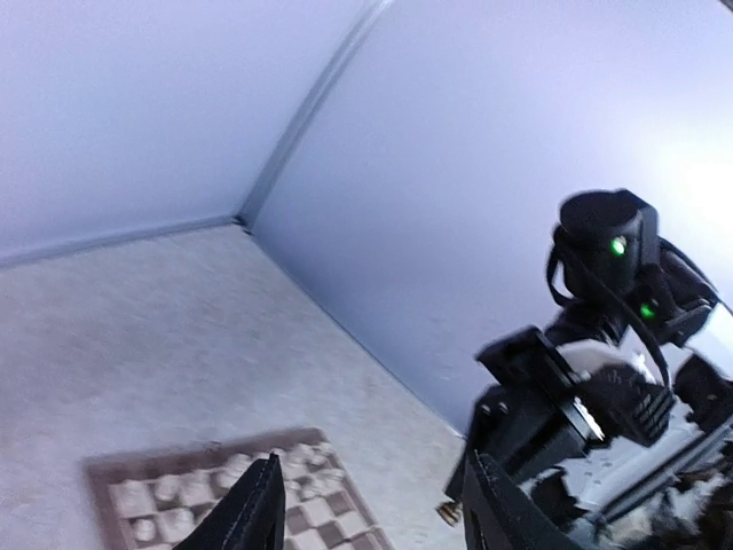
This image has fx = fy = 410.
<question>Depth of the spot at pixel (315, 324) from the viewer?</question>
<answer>Seen from the camera, the spot at pixel (315, 324) lies at a depth of 694 millimetres.</answer>
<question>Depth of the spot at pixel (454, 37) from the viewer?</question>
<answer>Seen from the camera, the spot at pixel (454, 37) lies at a depth of 616 millimetres.</answer>
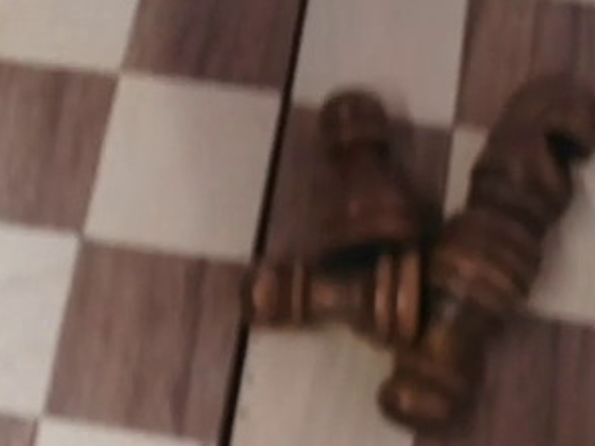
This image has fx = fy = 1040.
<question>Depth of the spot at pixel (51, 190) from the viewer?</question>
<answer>Seen from the camera, the spot at pixel (51, 190) lies at a depth of 171 millimetres.</answer>
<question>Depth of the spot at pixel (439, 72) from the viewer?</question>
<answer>Seen from the camera, the spot at pixel (439, 72) lies at a depth of 181 millimetres.</answer>
